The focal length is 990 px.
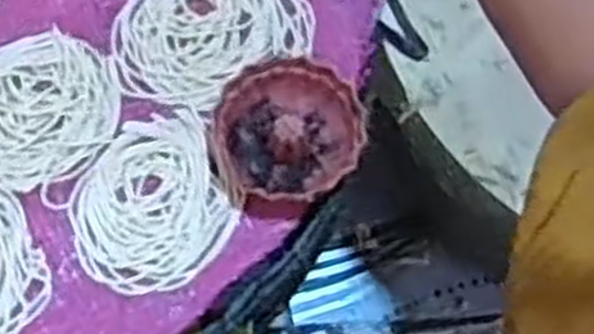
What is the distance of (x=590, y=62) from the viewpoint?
1.401 ft

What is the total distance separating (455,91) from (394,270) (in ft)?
0.44

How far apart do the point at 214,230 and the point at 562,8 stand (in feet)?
0.56

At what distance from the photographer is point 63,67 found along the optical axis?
1.394ft

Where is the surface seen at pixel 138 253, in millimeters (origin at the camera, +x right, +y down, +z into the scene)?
(-64, 35, 399)

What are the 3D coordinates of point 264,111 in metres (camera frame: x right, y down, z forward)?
(-0.014, -0.024, 0.424)

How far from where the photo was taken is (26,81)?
422 mm

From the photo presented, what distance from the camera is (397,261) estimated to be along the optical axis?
0.72 metres

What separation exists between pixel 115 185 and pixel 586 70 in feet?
0.67

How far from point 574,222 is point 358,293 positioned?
1.113ft

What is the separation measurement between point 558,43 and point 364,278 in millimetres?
319

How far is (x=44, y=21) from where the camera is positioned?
1.432ft

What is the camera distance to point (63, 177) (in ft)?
1.34

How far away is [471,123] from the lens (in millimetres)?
715

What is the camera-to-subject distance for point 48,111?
418 millimetres

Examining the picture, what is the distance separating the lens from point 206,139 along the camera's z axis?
0.41 metres

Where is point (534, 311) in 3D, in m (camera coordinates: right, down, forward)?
(0.092, 0.056, 0.404)

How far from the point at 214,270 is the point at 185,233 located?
1.9cm

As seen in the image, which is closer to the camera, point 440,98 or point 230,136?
point 230,136

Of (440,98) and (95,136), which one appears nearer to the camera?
(95,136)
